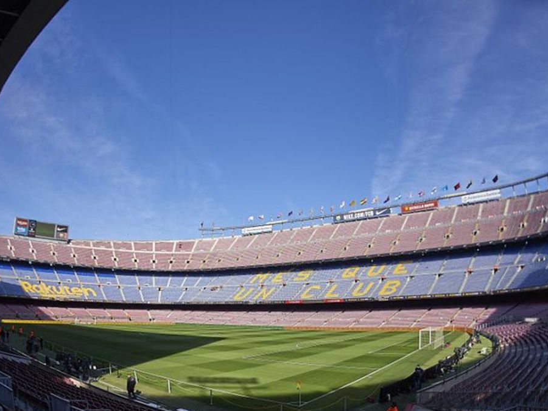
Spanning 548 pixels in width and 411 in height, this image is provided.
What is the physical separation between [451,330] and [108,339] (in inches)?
1425

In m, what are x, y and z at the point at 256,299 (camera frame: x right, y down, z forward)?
(-2.93, 15.73, 72.57)

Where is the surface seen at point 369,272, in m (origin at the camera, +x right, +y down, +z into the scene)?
(14.94, 10.47, 68.11)

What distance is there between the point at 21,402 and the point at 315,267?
6504 centimetres

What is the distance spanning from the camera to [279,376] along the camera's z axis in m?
26.1

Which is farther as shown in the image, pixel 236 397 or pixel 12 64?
pixel 236 397

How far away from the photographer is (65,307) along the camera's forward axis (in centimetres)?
7102

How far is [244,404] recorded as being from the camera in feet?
65.9

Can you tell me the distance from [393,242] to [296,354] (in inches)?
1605

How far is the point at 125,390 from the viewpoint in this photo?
21864 millimetres

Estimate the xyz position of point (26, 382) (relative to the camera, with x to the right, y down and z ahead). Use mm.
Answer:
(-8869, 6351, 15296)

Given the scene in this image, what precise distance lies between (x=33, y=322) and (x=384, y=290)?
48734mm

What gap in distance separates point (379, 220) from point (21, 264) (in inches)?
2505

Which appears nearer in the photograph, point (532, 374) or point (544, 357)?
point (532, 374)

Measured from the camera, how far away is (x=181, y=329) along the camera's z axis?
59.3 metres

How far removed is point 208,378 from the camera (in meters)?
25.4

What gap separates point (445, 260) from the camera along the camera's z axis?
2500 inches

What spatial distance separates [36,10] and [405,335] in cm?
4329

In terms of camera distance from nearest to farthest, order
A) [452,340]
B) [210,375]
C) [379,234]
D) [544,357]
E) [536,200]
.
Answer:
[544,357]
[210,375]
[452,340]
[536,200]
[379,234]

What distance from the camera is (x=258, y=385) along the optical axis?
23.8m

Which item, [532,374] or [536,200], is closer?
[532,374]

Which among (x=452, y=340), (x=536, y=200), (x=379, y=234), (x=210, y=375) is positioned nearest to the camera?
(x=210, y=375)

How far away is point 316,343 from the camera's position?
137 feet
